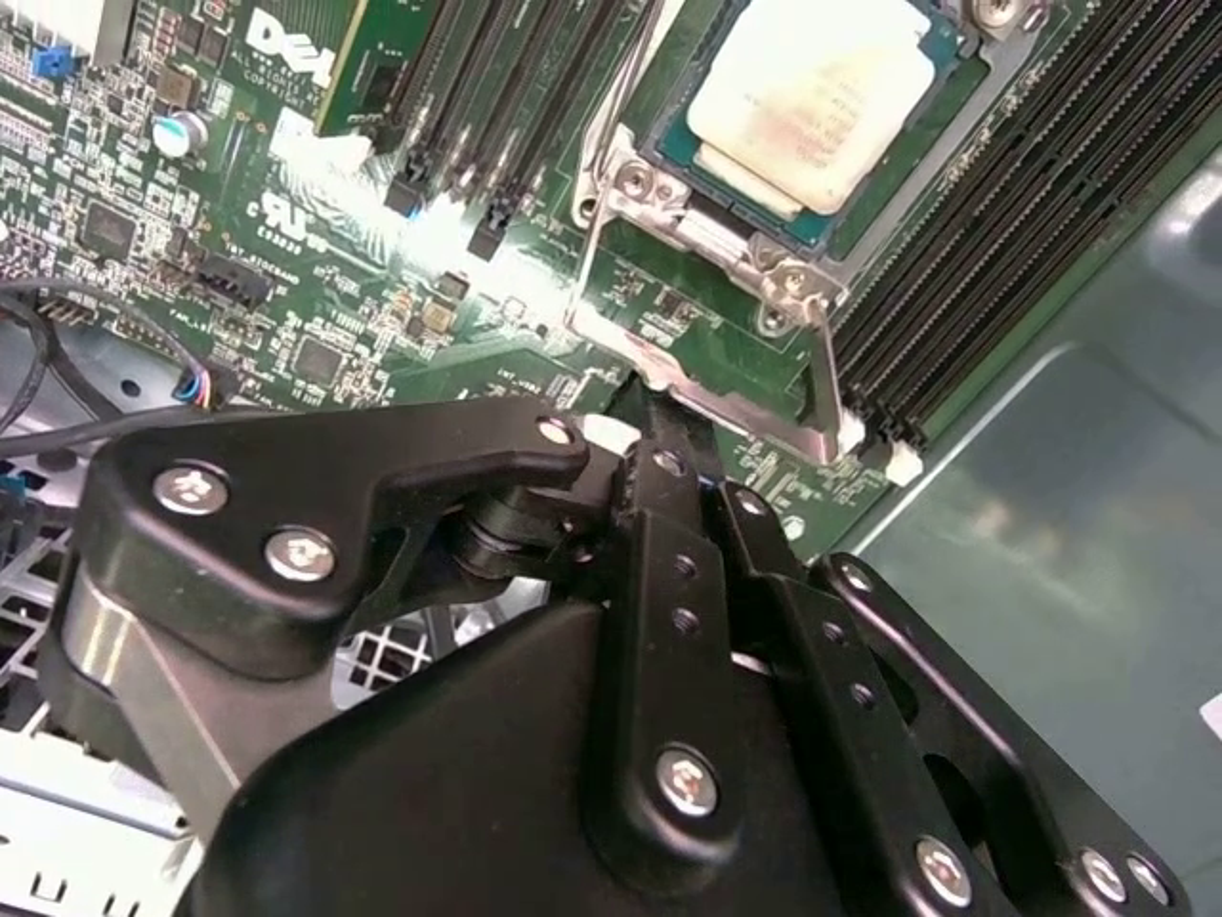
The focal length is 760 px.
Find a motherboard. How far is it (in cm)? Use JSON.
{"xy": [833, 195], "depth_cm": 17.5}
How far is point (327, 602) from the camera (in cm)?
6.7
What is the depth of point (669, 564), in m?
0.091
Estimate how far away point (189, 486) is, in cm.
6.9
